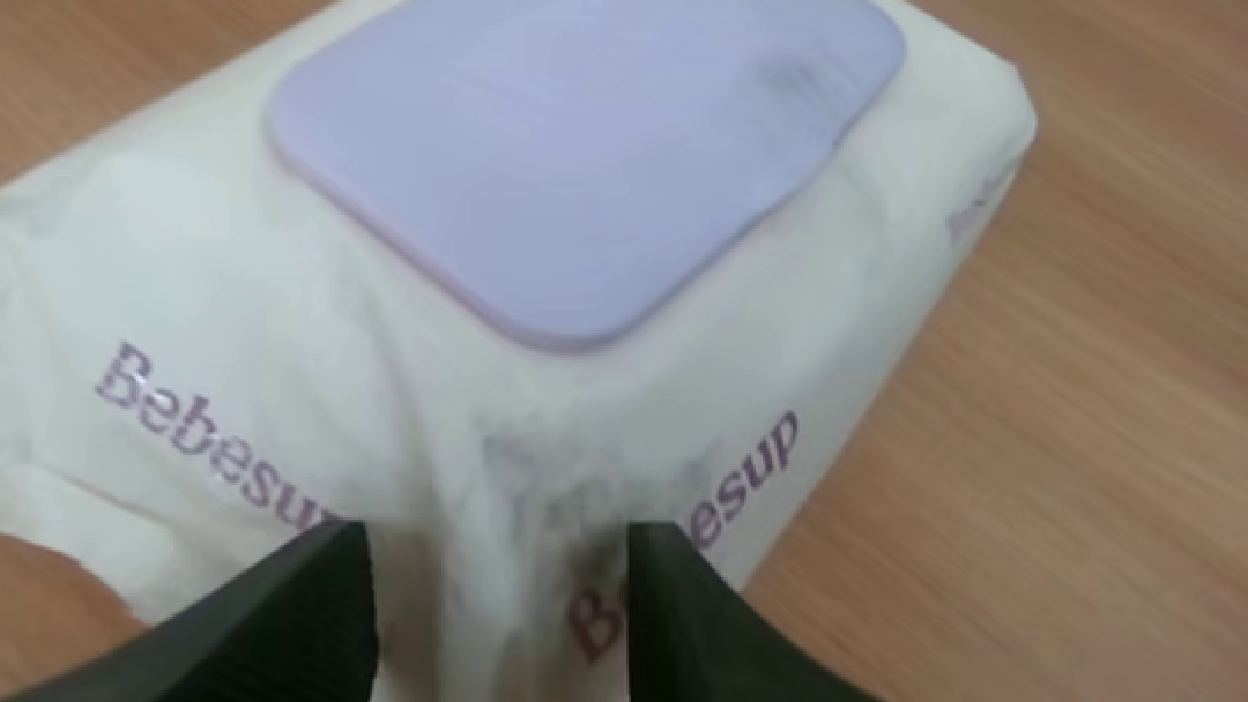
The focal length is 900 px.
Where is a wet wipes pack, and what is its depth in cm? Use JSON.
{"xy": [190, 329], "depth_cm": 12.1}
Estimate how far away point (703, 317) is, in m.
0.128
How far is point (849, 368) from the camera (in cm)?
14.9
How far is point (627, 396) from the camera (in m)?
0.120
